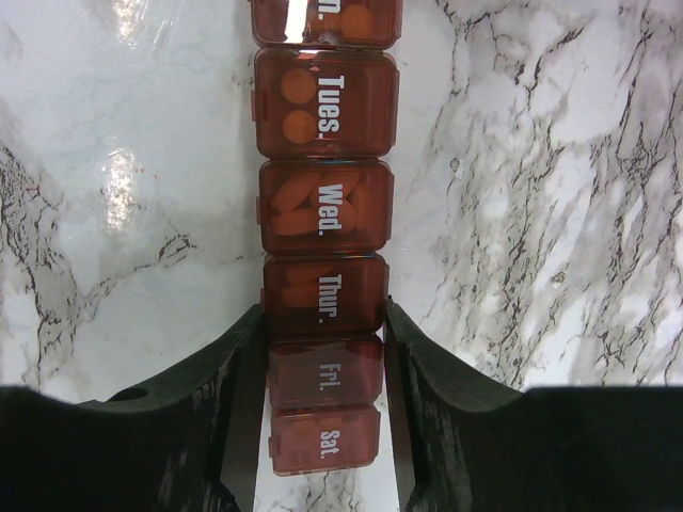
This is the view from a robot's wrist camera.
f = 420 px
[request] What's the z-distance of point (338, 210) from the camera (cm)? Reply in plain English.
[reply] Close to 12.3 cm.
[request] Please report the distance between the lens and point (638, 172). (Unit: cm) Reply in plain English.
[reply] The depth is 16.6 cm.
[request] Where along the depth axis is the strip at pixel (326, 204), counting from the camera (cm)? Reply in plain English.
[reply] Close to 12.2 cm.
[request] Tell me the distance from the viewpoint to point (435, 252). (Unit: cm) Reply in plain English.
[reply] About 16.1 cm.
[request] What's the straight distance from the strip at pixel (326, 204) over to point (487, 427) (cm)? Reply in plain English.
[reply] It's about 8.6 cm.
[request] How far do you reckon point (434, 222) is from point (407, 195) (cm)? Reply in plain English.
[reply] Approximately 1.5 cm.
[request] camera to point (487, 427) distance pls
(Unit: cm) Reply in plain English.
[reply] Close to 4.6 cm.
